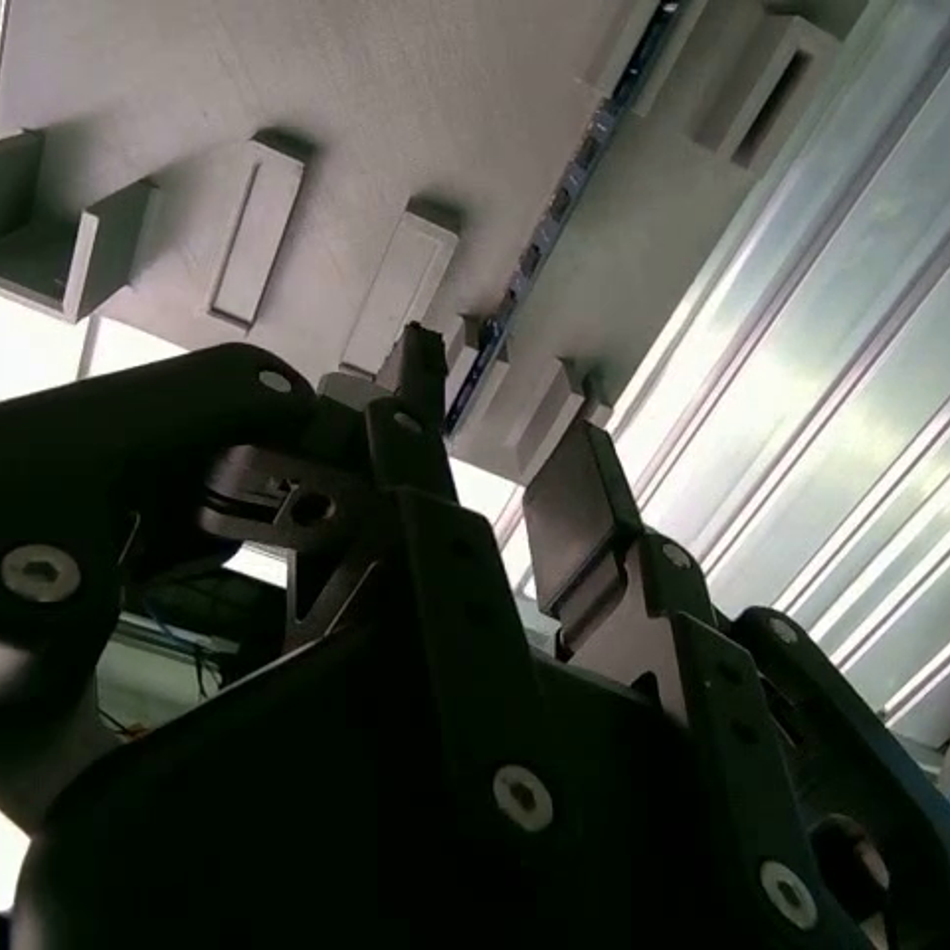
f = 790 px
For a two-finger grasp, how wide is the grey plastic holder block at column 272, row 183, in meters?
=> 0.015 m
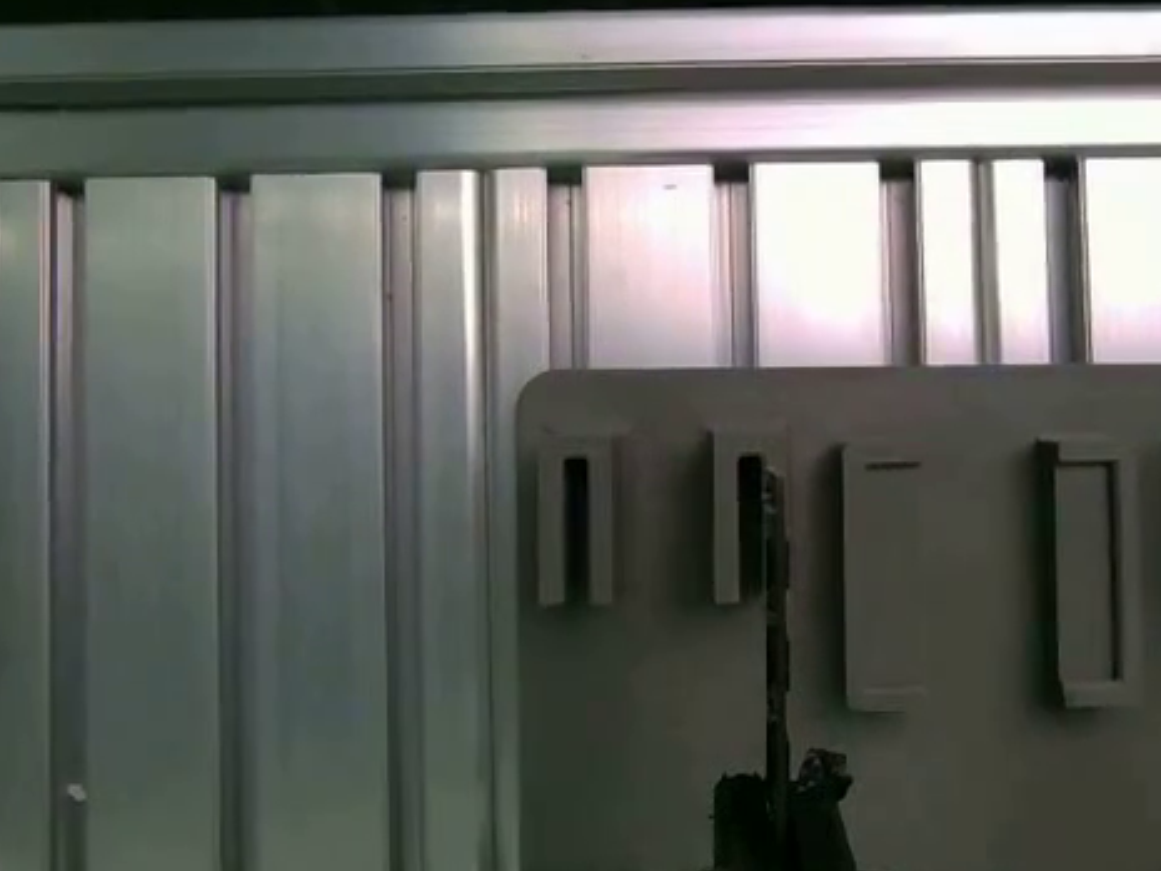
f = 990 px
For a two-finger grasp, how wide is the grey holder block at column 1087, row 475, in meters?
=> 0.019 m
